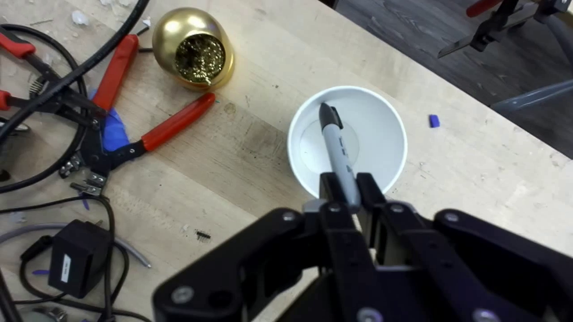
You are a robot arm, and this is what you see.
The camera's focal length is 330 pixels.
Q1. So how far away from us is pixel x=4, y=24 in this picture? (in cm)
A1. 32.9 cm or so.

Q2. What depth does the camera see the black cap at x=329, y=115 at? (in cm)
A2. It's 20.2 cm away.

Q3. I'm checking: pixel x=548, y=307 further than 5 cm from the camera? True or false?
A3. True

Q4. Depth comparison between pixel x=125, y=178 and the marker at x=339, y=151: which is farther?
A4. That would be pixel x=125, y=178.

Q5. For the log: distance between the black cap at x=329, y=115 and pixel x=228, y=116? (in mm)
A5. Roughly 169 mm.

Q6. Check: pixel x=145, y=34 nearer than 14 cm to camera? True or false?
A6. False

